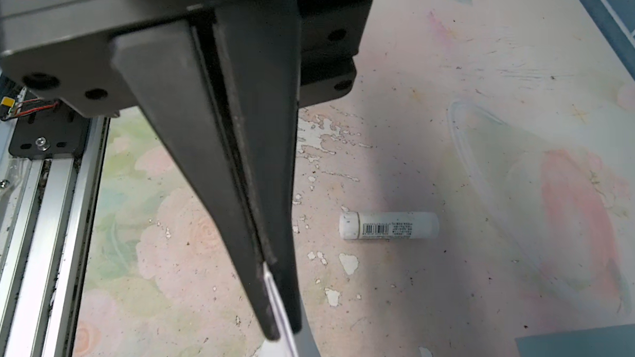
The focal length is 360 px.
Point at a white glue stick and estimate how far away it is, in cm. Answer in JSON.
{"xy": [406, 224], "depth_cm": 35.5}
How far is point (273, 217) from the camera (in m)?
0.09
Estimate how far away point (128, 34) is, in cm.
8.3
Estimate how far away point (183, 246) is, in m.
0.35
